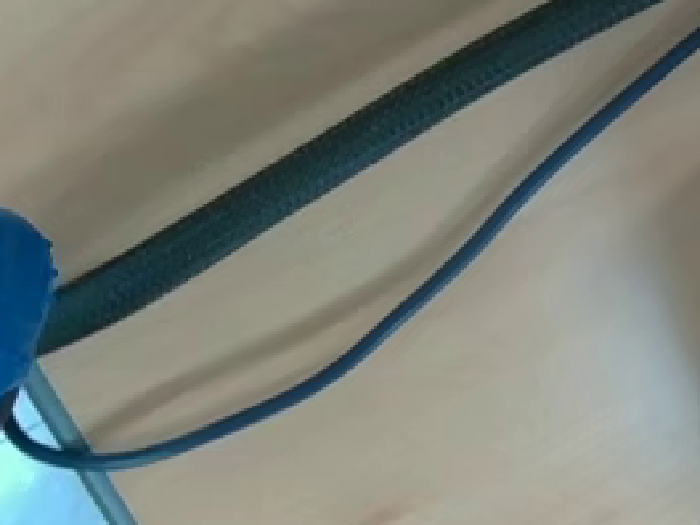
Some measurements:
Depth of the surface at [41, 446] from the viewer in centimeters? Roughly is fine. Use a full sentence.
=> The depth at the surface at [41, 446] is 32 cm.
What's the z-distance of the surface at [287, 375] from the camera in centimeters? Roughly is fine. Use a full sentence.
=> The camera is separated from the surface at [287, 375] by 32 cm.
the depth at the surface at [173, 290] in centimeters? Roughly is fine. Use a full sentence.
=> By my estimate, the surface at [173, 290] is 29 cm from the camera.
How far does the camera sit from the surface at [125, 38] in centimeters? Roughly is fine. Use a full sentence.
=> The surface at [125, 38] sits 28 cm from the camera.
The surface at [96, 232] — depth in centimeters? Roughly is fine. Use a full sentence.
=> The distance from the camera to the surface at [96, 232] is 30 cm.
